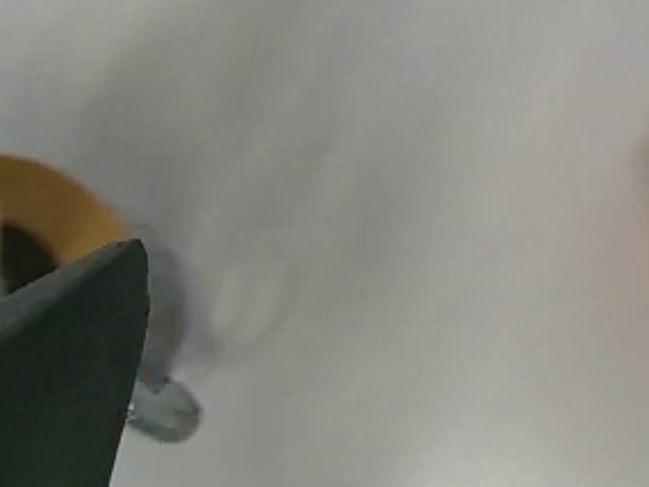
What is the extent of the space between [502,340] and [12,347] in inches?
13.71

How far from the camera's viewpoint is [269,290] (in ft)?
1.449

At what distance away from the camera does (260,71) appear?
0.458 meters

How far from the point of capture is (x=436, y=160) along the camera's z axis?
445mm

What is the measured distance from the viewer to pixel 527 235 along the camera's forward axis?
436mm

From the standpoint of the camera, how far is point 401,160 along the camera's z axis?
446 millimetres

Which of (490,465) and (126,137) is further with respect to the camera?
(126,137)

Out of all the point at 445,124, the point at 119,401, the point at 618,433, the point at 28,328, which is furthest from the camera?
the point at 445,124

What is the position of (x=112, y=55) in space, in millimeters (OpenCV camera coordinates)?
(-109, -98, 465)

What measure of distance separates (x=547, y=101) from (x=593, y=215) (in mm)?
63

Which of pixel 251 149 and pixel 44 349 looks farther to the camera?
pixel 251 149

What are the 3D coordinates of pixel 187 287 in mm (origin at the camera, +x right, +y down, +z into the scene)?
(-65, 21, 445)

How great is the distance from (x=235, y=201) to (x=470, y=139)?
0.398ft

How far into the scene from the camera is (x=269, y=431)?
17.03 inches

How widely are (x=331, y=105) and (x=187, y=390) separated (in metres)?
0.155

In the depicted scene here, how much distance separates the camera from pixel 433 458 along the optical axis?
0.425 m

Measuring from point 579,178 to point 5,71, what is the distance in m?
0.298

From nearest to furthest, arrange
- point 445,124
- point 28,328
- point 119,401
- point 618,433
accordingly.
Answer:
point 28,328 → point 119,401 → point 618,433 → point 445,124

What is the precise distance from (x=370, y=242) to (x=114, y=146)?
137 millimetres

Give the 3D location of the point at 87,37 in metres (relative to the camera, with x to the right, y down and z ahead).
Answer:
(-0.122, -0.107, 0.467)

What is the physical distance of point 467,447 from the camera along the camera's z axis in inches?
16.71

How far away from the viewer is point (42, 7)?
1.546ft

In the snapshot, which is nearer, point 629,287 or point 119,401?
point 119,401
